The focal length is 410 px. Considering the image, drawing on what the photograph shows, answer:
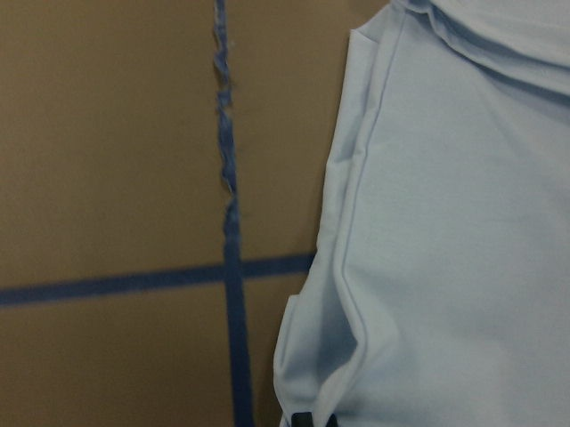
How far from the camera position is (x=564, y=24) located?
0.27 meters

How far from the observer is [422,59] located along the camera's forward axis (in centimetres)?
26.5

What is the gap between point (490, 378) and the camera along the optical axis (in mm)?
193

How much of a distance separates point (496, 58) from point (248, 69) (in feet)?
0.52

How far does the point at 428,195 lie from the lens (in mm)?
230

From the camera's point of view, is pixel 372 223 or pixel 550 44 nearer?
pixel 372 223

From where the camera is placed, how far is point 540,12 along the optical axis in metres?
0.28

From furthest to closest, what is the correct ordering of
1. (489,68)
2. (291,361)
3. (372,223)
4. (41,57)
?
(41,57), (489,68), (372,223), (291,361)

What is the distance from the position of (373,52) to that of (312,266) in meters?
0.15

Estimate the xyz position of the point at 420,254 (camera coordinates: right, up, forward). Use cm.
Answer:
(7.0, -2.0, 21.5)

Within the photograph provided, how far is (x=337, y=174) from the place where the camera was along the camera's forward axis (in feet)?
0.78

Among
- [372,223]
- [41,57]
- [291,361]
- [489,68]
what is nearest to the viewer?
[291,361]

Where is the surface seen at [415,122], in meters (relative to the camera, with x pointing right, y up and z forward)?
(0.078, 0.056, 0.248)

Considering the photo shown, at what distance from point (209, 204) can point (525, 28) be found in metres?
0.23

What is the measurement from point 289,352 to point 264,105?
0.15 metres

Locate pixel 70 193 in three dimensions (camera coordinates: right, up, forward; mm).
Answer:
(-125, 13, 242)

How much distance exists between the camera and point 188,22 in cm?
28.7

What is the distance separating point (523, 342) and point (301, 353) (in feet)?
0.35

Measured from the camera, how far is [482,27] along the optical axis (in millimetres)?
271

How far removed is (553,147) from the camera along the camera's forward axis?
23.6 cm

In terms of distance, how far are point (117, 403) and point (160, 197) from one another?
10.9 cm

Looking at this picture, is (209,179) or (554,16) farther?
(554,16)

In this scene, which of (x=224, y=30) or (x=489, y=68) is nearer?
(x=489, y=68)
